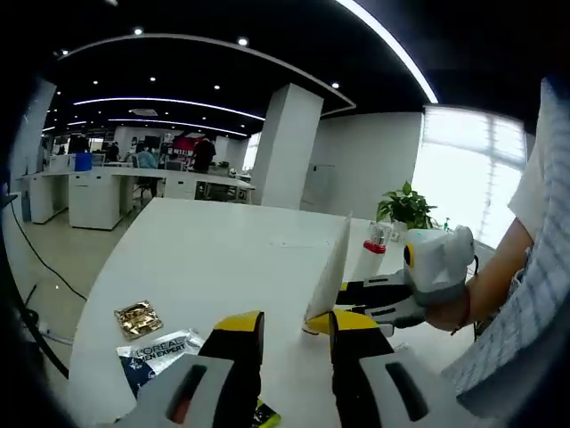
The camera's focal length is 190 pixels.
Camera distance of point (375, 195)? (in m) I'd estimate 2.61 metres.
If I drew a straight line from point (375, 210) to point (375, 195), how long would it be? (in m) Somewhere around 0.23 metres.
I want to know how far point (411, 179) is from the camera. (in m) Estimated at 2.11 metres.
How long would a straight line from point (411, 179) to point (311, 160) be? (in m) roughly 2.31 metres
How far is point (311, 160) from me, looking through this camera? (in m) It's roughly 3.92 metres from the lens.
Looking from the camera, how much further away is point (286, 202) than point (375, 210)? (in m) Something like 0.48 metres.
